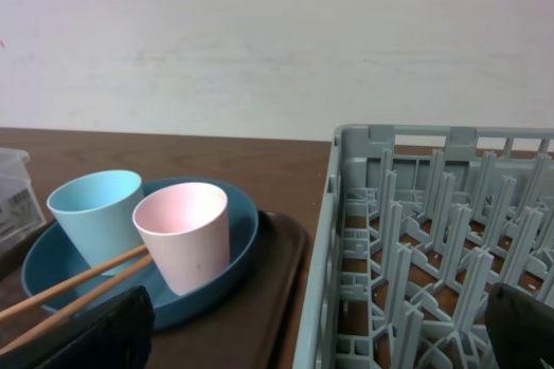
Prompt: Tell the distance of the fingers tips to the plate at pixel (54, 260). [inches]
Response: 12.4 inches.

Prompt: how far ahead along the gripper direction is the pinkish-white cup
[inches]
Response: 7.9 inches.

Prompt: Say whether the arm needs to shift left or right to align with the pinkish-white cup.
Response: Left.

